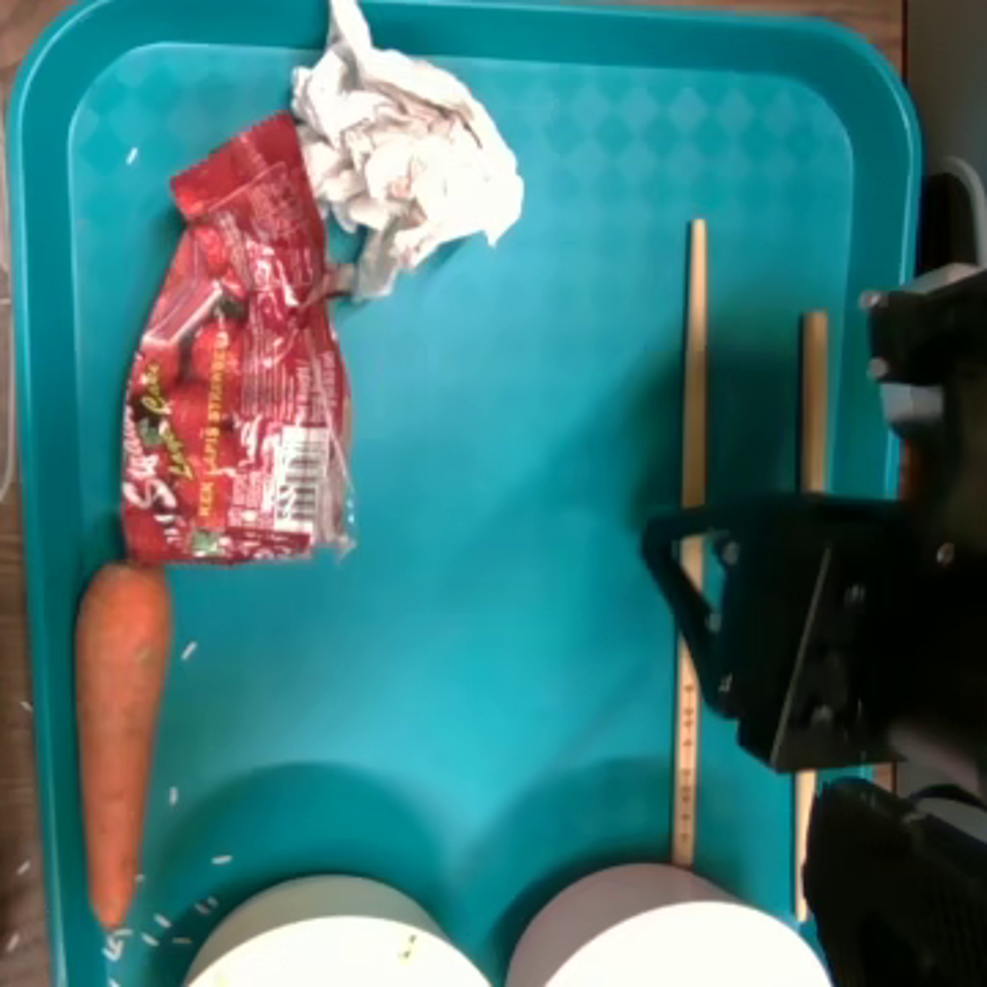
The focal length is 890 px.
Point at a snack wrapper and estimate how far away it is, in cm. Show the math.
Position in the image: (234, 412)
Endpoints: (235, 138), (235, 563)
Apparent size = 563 - 138 = 425 px
Real size ≈ 13.1 cm
Depth = focal length · real size / apparent size = 890 · 13.1 / 425 = 27.4 cm
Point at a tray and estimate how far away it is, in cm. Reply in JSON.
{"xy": [418, 714], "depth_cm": 32.4}
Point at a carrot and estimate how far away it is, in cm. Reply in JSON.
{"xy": [124, 607], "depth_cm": 27.8}
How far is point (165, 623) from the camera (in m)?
0.287
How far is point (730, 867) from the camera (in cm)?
35.2
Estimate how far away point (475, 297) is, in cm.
30.6
